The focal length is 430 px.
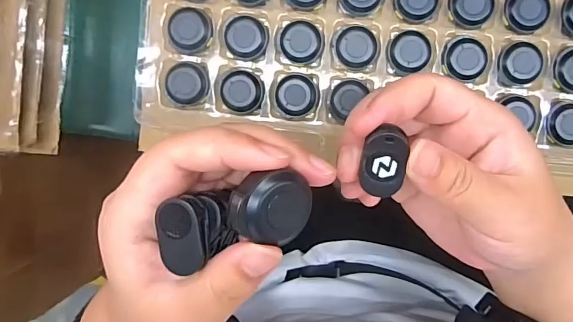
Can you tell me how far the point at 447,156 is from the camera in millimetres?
164

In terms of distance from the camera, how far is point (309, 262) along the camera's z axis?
415mm

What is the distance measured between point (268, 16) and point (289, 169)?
159mm

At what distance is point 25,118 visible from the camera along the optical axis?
306mm

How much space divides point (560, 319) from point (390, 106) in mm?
166

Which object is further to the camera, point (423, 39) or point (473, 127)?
point (423, 39)

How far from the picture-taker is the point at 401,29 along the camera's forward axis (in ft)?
0.91

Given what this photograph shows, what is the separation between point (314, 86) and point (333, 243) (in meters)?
0.19

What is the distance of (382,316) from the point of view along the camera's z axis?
321mm

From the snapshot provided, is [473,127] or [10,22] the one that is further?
[10,22]

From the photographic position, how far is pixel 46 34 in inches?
12.16

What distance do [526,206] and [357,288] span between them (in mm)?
226

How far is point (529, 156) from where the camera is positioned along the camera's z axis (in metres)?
0.18

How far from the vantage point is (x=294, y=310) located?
36.6 cm

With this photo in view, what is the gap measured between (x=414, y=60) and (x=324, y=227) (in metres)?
0.20

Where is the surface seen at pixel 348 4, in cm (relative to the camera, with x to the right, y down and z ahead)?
(4.3, -10.5, 28.1)

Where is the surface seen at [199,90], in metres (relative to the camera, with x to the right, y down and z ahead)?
(-0.057, -0.048, 0.300)

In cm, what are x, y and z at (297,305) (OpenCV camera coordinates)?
(1.2, 12.0, 37.0)

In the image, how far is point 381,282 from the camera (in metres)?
0.38

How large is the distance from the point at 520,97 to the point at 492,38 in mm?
46
